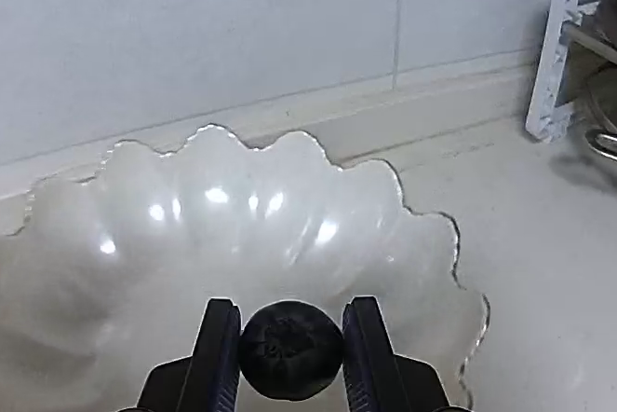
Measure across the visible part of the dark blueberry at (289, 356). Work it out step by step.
Real size ≈ 2.2 cm
Edges: (278, 400), (303, 302)
Size in pixels = sqrt((303 - 278)^2 + (400 - 302)^2) = 101 px
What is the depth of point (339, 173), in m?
0.372
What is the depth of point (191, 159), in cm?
38.9
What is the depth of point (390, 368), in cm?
9.1
